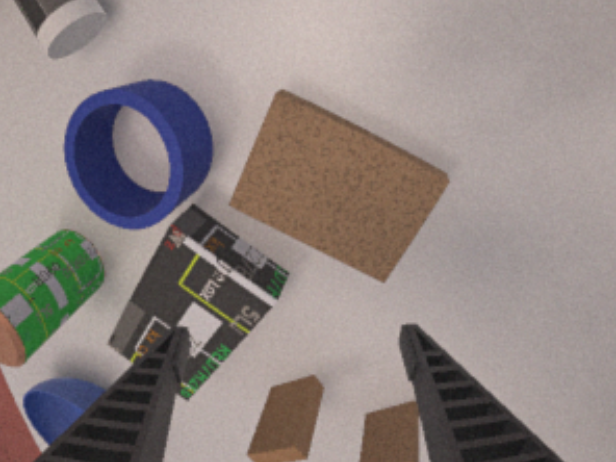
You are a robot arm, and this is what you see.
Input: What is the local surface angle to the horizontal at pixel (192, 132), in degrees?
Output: 90
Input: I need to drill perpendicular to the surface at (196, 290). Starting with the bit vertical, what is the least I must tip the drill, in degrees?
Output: 0
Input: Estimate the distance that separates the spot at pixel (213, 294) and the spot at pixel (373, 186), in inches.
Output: 5.2
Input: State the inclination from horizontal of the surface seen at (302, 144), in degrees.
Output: 0
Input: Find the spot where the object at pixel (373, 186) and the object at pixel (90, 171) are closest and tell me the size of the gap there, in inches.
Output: 1.0
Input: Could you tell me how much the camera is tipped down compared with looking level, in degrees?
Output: 62
